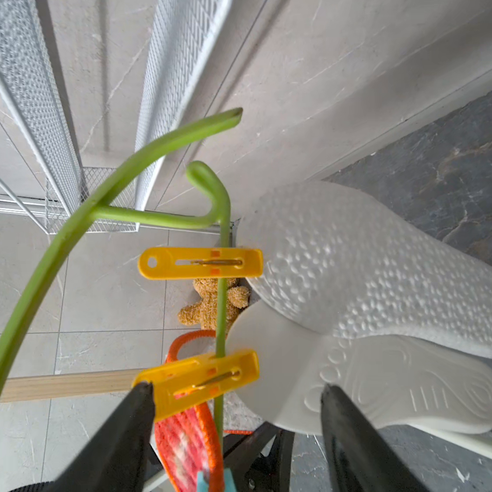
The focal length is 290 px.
Query: left or right of the jaws: the dimpled white insole @ 435,292
(A) right
(B) left
Result: A
Query: How far is the dimpled white insole @ 435,292 beyond where the jaws currently end, along the gripper axis?
(A) 0.051 metres
(B) 0.017 metres
(C) 0.029 metres
(D) 0.010 metres
Result: A
